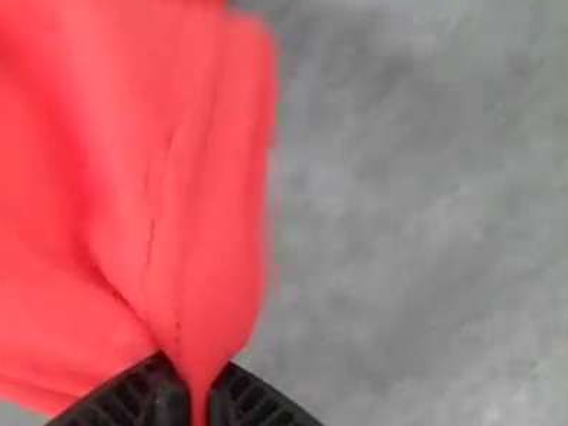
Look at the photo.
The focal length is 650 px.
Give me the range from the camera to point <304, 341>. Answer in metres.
0.246 metres
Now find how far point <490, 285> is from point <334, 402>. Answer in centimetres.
7.5 centimetres
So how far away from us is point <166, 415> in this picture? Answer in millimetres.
115 millimetres
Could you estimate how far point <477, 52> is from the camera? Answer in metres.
0.226 metres
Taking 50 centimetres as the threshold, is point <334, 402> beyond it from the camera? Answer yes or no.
no
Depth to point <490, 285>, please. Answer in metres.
0.248 metres
